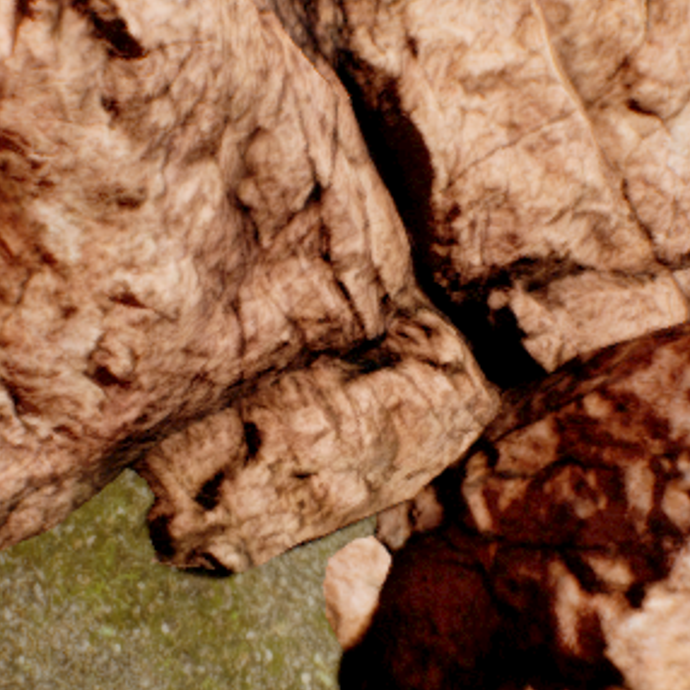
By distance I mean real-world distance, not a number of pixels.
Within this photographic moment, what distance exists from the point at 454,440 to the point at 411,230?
1.87m

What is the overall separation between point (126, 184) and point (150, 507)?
2848 millimetres

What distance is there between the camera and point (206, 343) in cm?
585

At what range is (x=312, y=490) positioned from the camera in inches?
251

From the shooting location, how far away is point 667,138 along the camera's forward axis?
6.90 meters

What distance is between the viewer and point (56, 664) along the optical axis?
6111 mm

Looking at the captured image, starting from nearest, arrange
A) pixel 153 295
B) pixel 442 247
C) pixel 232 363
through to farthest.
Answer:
pixel 153 295, pixel 232 363, pixel 442 247

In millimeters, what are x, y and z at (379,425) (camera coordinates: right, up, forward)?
(290, -711, 6501)

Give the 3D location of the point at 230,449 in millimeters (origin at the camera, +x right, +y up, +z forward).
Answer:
(-967, -906, 6401)

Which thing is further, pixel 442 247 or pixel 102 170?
pixel 442 247

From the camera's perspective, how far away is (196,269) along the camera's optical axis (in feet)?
18.0

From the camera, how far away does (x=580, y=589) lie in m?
5.19

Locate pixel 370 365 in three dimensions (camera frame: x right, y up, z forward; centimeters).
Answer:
(21, -21, 675)

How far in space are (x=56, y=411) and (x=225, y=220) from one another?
6.42 feet

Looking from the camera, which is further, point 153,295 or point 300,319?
point 300,319

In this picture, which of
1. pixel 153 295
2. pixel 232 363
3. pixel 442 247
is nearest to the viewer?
pixel 153 295

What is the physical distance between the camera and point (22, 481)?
6.07 meters

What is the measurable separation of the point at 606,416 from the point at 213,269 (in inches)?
128

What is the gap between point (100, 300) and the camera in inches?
209

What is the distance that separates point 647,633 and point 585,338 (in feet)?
9.27

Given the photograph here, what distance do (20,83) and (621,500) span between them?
469cm

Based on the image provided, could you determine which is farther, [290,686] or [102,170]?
[290,686]

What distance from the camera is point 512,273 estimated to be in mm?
6927
